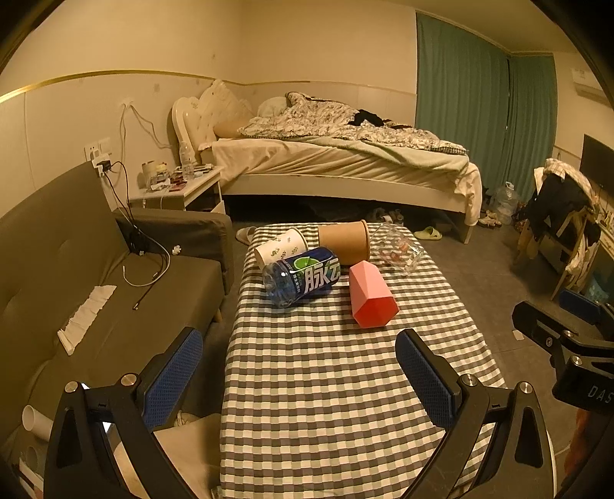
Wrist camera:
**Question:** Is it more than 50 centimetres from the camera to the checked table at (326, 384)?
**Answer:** No

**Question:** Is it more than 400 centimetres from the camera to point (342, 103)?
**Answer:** No

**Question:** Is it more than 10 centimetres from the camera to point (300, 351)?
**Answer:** Yes

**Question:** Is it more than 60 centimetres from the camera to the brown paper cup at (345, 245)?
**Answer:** No

